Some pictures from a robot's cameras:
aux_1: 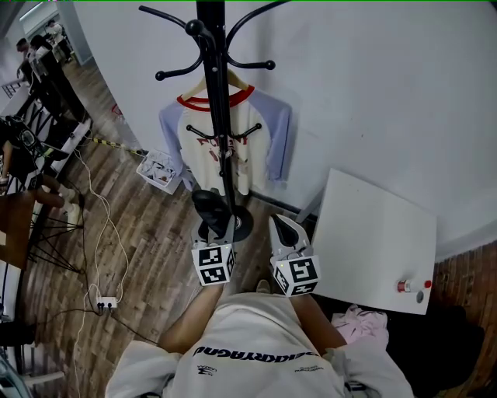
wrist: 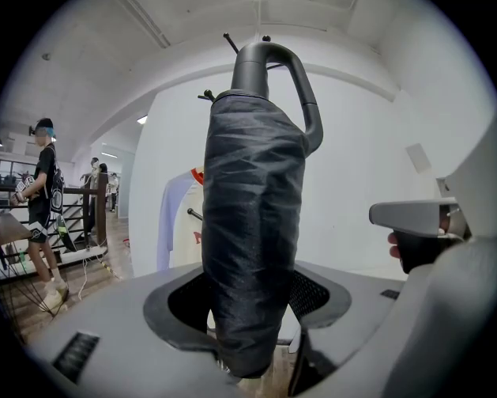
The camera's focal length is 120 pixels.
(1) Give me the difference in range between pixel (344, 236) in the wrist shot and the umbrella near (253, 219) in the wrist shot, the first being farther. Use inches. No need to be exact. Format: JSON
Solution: {"value_in": 19}
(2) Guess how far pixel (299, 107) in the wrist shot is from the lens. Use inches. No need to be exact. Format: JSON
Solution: {"value_in": 24}
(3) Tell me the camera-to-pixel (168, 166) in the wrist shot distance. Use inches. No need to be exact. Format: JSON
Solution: {"value_in": 28}
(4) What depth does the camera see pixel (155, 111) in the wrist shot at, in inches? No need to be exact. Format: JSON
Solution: {"value_in": 31}
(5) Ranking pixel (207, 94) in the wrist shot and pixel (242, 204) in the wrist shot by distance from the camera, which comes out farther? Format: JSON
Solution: {"value": "pixel (207, 94) in the wrist shot"}
